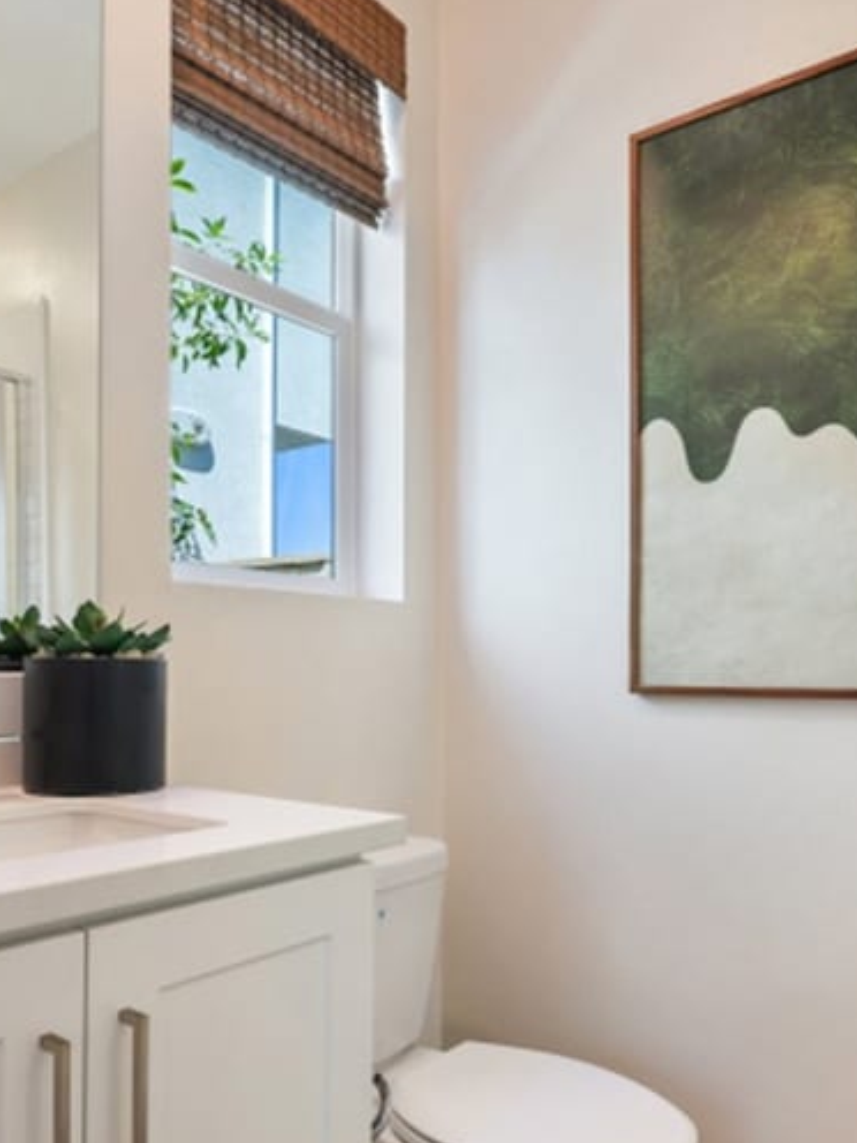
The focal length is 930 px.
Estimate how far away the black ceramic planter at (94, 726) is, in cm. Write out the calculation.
Opposite edges: (22, 725), (166, 725)
Physical span ~ 17.7 cm
Apparent span = 166 - 22 = 144 px
Depth = focal length * physical span / apparent span = 930 * 17.7 / 144 = 114.3 cm
